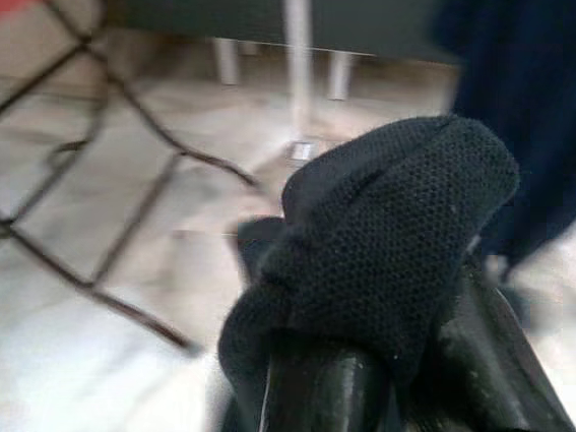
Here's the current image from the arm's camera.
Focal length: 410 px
Operator: Guess how far point 90,348 is from the lens.
Robot: 80.6 centimeters.
Operator: Based on this photo, what's the distance between point 190,279 and point 209,223?
Robot: 16.2 centimeters.
Operator: Please report the distance between the lens and point 264,273.
Robot: 6.4 centimeters.
Operator: How far into the scene is point 258,198, counting from the camera?
Robot: 106.6 centimeters.
Operator: Depth reading at point 127,349?
Robot: 80.2 centimeters.
Operator: How far from the camera would you say point 184,280 is?
Robot: 89.2 centimeters.
